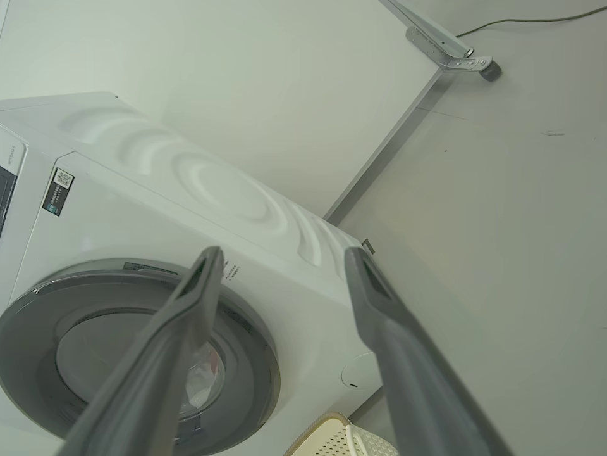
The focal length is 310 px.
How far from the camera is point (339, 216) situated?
49.31 inches

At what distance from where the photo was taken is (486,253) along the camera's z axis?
641 mm

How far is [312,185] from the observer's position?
1.06m

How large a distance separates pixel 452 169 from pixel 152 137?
0.74 m

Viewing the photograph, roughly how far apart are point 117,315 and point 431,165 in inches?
34.29

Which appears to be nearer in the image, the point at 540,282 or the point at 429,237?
the point at 540,282

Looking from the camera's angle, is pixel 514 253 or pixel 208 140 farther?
pixel 208 140

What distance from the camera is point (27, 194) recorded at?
1.203 feet

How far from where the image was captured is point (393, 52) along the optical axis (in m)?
0.94

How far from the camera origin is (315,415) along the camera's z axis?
25.42 inches

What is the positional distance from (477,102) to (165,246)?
89.0 centimetres

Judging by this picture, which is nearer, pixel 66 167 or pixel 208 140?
pixel 66 167

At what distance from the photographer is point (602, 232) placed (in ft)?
1.62

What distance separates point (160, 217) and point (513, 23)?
1.09m

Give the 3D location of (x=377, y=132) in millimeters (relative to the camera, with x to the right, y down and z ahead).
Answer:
(231, -303, 1040)

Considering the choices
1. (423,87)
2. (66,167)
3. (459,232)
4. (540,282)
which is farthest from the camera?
(423,87)

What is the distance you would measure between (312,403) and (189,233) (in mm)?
449

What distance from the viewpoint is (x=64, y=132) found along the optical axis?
42.8cm

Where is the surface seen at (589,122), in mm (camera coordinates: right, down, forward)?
(515, -189, 601)

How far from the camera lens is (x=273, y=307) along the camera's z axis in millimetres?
515

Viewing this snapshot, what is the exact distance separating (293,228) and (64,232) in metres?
0.46

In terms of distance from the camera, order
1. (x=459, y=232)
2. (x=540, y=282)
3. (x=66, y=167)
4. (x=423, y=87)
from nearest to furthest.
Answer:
(x=66, y=167) → (x=540, y=282) → (x=459, y=232) → (x=423, y=87)

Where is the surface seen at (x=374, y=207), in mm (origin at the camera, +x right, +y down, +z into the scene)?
(234, -68, 1072)
